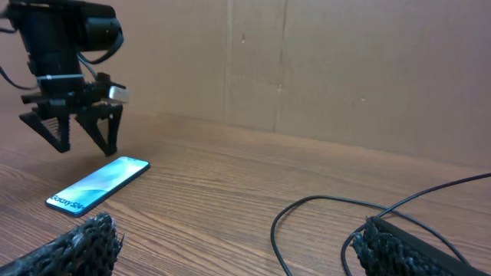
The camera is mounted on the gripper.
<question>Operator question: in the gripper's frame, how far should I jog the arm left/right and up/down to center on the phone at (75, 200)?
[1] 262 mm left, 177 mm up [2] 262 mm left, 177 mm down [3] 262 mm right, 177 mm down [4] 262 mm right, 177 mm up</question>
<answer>[2] 262 mm left, 177 mm down</answer>
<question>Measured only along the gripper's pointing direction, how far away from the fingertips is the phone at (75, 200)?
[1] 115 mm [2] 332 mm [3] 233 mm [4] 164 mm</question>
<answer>[3] 233 mm</answer>
